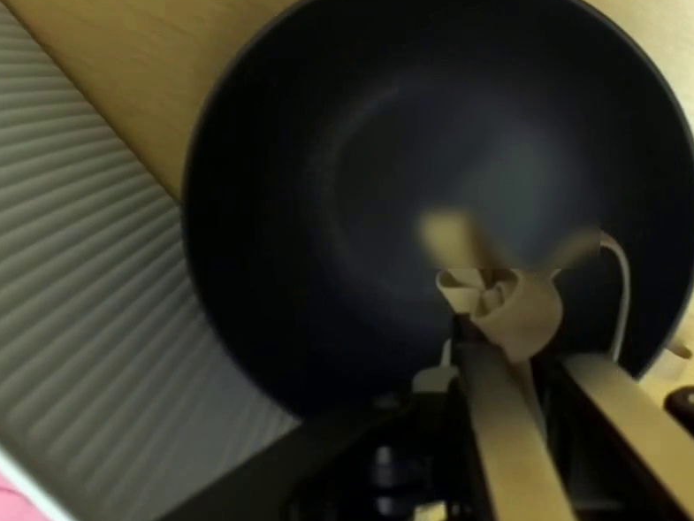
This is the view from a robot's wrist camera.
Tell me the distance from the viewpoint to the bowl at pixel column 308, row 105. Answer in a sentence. From the lens, the bowl at pixel column 308, row 105 is about 254 millimetres away.
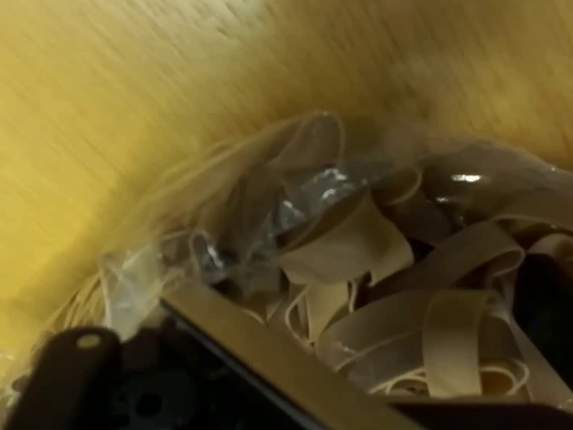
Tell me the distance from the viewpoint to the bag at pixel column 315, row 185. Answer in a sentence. From the lens, the bag at pixel column 315, row 185 is about 151 millimetres away.
